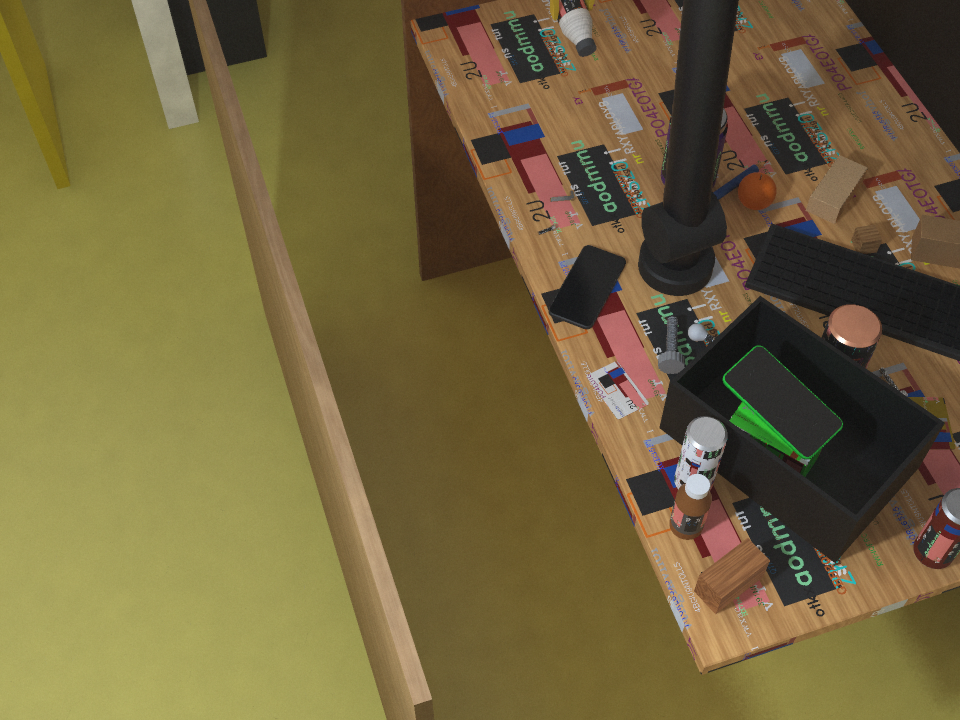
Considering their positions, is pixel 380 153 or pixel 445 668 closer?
pixel 445 668

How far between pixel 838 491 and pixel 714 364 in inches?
9.51

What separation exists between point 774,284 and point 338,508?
73.3 centimetres

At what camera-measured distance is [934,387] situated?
1818 mm

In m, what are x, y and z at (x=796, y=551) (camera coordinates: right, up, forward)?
(0.421, -0.255, 1.674)

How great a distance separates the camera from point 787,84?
216.7 cm

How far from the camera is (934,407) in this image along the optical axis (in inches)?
70.80

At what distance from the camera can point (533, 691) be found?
2349mm

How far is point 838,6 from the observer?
7.476ft

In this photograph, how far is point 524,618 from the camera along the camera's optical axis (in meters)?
2.430

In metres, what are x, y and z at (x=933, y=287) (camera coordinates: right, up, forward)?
(0.684, 0.109, 1.899)

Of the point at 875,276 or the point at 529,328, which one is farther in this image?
the point at 529,328

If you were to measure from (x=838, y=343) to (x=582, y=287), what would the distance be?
0.391 m

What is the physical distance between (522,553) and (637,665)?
12.39 inches

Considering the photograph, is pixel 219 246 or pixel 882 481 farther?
pixel 219 246

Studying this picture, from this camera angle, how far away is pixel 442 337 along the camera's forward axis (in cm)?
280.2

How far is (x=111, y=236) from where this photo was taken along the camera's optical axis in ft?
9.738
